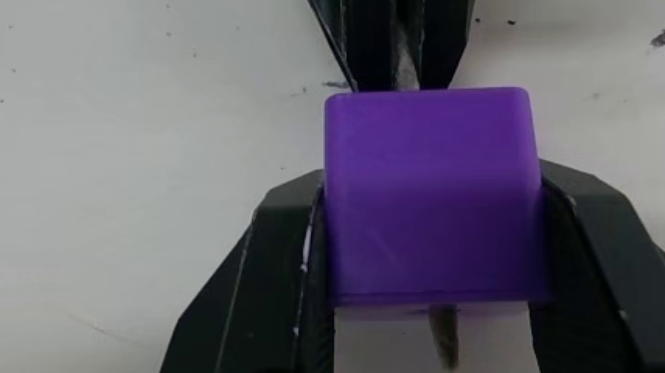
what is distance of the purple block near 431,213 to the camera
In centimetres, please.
7.8
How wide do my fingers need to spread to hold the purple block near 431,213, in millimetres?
29
